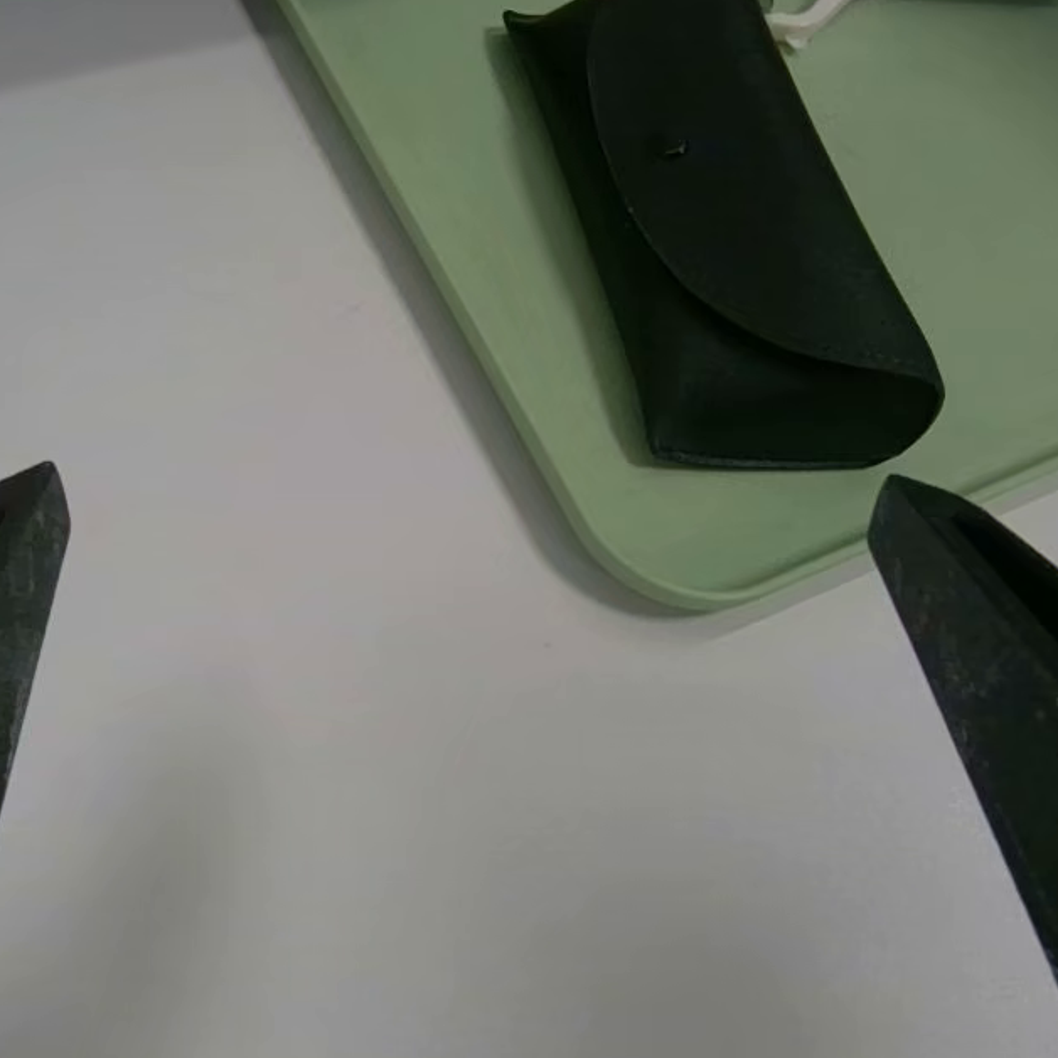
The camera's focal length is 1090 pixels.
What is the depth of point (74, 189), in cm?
30.0
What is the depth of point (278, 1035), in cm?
21.6
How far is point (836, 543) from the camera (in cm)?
28.2
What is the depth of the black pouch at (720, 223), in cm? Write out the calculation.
Physical size ≈ 6.9 cm
Edges: (602, 280), (835, 168)
Size in the image = sqrt((835 - 602)^2 + (280 - 168)^2) = 259 px
Distance = focal length * physical size / size in the image = 1090 * 6.9 / 259 = 29.0 cm
